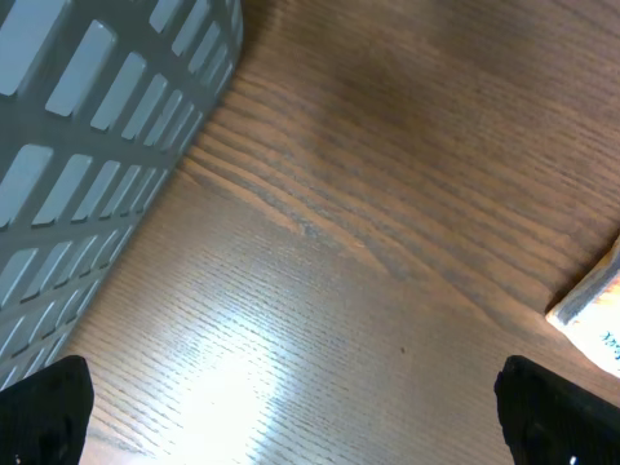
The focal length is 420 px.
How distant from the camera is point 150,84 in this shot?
0.17 meters

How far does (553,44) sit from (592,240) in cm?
12.5

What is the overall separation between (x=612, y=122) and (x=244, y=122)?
231 millimetres

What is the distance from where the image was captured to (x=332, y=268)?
10.79 inches

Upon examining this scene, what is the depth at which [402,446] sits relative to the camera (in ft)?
0.90

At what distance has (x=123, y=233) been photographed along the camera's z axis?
0.25 meters

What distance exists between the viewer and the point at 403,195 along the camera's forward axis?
27.2 cm

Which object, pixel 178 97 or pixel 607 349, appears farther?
pixel 607 349

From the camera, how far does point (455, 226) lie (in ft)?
0.89

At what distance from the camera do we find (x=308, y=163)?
10.75 inches

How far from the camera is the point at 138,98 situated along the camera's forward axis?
164mm

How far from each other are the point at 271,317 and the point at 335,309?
0.137ft

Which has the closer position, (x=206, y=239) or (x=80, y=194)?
(x=80, y=194)

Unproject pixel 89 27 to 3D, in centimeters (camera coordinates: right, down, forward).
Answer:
(-6.1, -5.6, 11.2)

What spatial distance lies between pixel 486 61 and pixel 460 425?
0.23 m

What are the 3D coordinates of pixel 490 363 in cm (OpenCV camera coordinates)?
(11.5, 8.4, 27.2)

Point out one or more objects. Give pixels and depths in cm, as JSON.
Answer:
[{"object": "wall", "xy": [4, 155], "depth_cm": 10.9}]

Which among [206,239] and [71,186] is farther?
[206,239]
